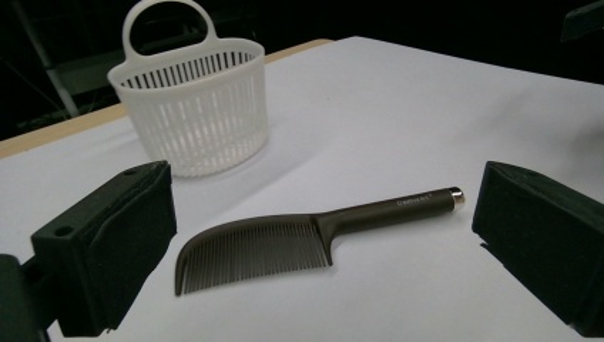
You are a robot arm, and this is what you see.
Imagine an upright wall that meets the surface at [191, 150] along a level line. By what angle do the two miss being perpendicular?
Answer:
Approx. 87°.
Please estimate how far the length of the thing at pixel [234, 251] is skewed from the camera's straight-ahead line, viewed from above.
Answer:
Approx. 80°.
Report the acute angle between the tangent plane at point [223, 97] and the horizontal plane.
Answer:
Approx. 83°.
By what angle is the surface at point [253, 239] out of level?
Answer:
Approx. 11°.
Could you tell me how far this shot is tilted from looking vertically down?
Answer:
Approx. 52°.
